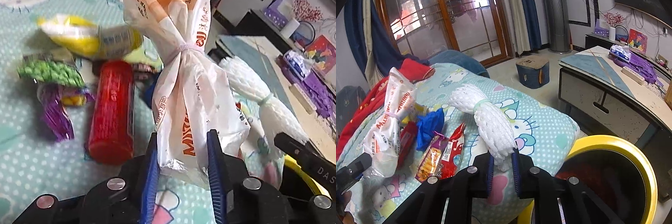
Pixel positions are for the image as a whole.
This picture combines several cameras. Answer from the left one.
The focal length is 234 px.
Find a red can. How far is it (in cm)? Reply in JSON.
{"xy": [111, 121], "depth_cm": 16.2}
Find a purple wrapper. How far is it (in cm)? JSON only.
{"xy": [55, 113], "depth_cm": 12.4}
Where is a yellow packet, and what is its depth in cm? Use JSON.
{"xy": [75, 36], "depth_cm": 20.3}
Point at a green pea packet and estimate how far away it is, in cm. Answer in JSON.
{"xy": [49, 72], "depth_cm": 14.0}
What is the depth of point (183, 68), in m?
0.133
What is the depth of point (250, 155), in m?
0.253
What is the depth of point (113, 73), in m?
0.202
